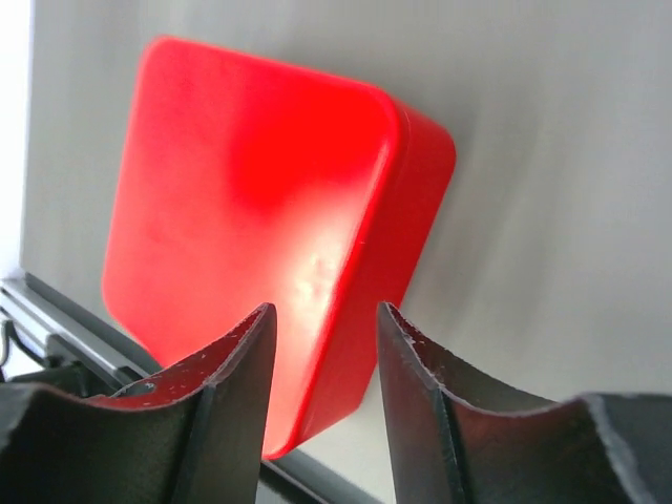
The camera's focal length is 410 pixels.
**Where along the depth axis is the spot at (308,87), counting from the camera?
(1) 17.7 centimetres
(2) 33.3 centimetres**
(1)

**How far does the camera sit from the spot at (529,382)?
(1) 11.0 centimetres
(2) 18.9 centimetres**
(2)

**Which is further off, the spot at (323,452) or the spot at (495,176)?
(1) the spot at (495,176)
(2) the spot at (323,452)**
(2)

